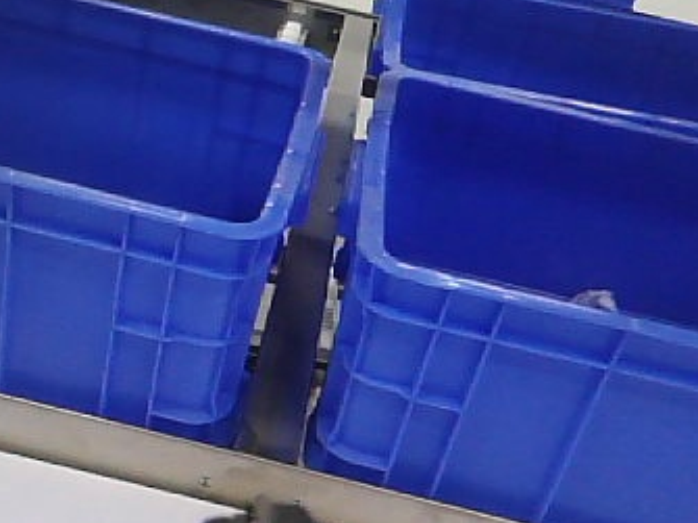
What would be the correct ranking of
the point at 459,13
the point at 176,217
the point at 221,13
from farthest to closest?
the point at 221,13 → the point at 459,13 → the point at 176,217

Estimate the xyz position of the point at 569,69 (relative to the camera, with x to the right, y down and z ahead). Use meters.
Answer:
(0.221, -0.193, 1.085)

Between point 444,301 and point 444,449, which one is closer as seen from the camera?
point 444,301

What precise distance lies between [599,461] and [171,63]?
0.440 m

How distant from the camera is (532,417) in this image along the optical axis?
0.572 meters

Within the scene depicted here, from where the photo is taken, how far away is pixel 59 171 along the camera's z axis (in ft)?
2.773

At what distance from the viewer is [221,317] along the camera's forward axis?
55.9 centimetres

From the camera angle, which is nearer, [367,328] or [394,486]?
[367,328]

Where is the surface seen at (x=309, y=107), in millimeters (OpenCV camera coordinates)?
(-27, -103, 695)

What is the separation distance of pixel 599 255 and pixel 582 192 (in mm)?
57

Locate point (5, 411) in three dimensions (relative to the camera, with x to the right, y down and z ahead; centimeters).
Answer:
(-20.4, 8.9, 59.0)

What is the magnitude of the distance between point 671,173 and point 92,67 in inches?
17.84

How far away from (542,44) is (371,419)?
1.992 feet

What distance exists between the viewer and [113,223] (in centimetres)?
53.3

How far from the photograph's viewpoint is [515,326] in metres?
0.542

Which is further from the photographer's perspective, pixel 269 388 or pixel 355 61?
pixel 355 61

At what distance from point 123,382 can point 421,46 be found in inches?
23.82

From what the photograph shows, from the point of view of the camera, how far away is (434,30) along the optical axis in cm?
107.3

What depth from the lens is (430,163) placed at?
824mm

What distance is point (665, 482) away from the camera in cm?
58.6

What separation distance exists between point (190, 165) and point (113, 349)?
0.293 meters

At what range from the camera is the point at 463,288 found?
1.738ft

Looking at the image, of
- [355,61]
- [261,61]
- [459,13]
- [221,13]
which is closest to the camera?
[261,61]
